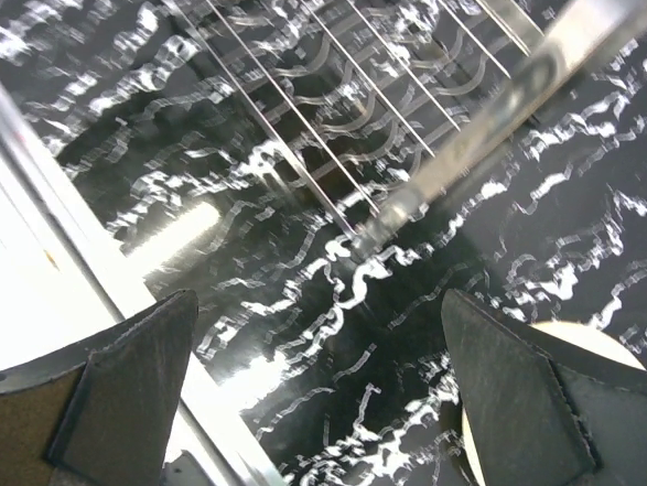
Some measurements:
| viewer distance to the spot at <332, 407> | 42 cm |
| camera-to-spot at <460, 312> distance | 13 cm |
| the spot at <387, 259> z distance from camera | 46 cm |
| the spot at <474, 195> depth | 47 cm |
| the spot at <383, 63> depth beyond the spot at <4, 345> | 8 cm |
| the spot at <312, 119> distance from lens | 48 cm |
